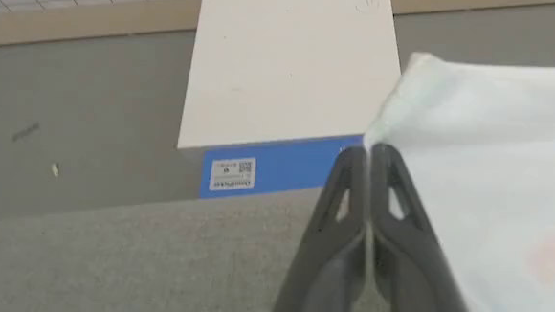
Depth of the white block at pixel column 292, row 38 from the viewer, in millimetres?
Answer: 522mm
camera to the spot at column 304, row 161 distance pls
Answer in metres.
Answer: 0.453m
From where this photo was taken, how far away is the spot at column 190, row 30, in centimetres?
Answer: 75.6cm
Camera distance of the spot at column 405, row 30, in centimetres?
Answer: 69.0cm
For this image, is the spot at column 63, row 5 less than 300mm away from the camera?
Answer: no
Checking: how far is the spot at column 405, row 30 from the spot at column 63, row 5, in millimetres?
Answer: 499mm
